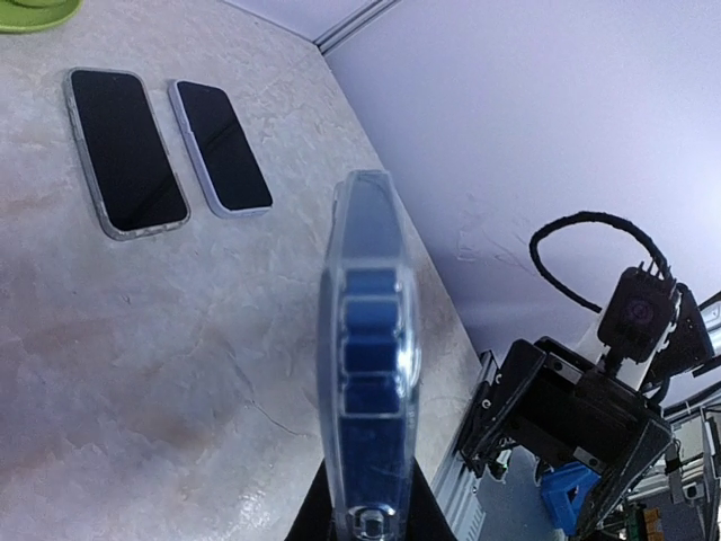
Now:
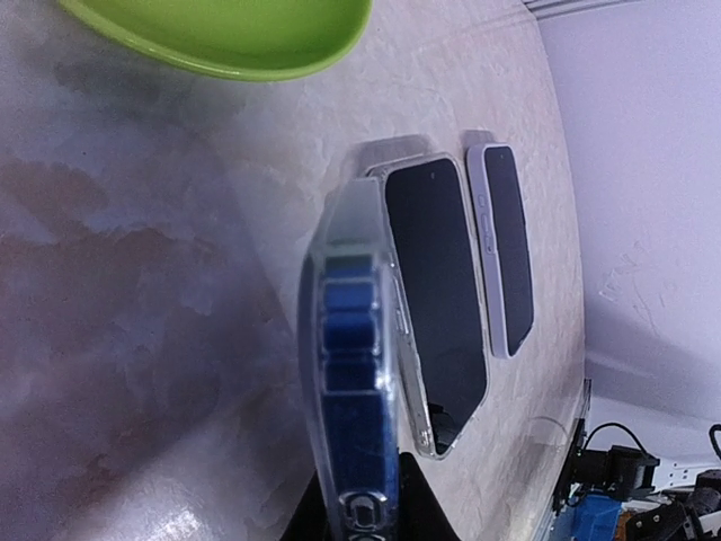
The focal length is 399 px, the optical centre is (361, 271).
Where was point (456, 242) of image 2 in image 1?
[136, 112]
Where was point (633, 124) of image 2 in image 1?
[426, 97]
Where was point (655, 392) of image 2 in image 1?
[561, 335]
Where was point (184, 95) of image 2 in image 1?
out of view
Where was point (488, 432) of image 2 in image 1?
[222, 277]
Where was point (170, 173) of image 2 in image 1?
out of view
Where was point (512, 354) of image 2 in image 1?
[229, 208]
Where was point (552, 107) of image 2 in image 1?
[336, 102]
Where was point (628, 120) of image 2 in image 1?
[420, 96]
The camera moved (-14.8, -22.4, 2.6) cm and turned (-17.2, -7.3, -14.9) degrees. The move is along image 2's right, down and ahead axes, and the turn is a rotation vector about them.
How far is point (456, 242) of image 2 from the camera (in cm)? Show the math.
Match in image 1: (136, 112)
Lens distortion: too large to triangulate
Depth ≈ 20.2 cm
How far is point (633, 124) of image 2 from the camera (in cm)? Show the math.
Match in image 1: (426, 97)
Lens distortion: too large to triangulate
Depth ≈ 53.9 cm
